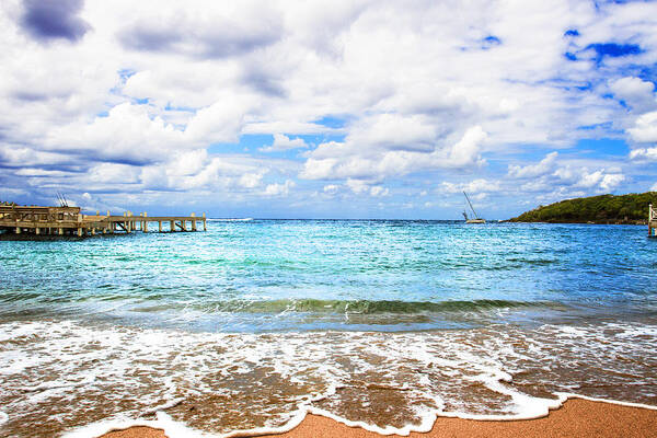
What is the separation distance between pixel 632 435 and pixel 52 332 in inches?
351

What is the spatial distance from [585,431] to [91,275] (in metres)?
16.5

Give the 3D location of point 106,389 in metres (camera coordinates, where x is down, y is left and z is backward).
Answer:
(2.11, 2.75, -4.70)

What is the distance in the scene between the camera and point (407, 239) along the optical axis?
42531 millimetres

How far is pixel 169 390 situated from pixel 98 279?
11.4 meters

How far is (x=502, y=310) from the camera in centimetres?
952

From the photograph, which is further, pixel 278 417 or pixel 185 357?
pixel 185 357

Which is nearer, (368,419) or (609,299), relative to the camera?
(368,419)

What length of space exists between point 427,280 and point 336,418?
10.7m

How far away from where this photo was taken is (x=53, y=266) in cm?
1780

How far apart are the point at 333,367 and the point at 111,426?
2.83m

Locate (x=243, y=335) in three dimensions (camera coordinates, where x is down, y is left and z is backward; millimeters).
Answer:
(2224, 1618, -7230)

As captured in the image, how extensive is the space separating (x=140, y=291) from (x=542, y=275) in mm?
15175

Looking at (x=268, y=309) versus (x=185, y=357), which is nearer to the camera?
(x=185, y=357)

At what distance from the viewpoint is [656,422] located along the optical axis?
384cm

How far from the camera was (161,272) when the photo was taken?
16234 millimetres

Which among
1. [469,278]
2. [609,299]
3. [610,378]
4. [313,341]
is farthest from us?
[469,278]

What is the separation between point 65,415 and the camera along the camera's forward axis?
13.1 feet

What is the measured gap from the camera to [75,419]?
390cm

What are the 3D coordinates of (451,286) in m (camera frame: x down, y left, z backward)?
(2.29, -4.18, -12.87)

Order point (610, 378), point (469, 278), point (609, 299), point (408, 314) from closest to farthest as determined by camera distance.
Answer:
point (610, 378) → point (408, 314) → point (609, 299) → point (469, 278)

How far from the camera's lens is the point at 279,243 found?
114ft

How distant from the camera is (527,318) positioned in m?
8.70
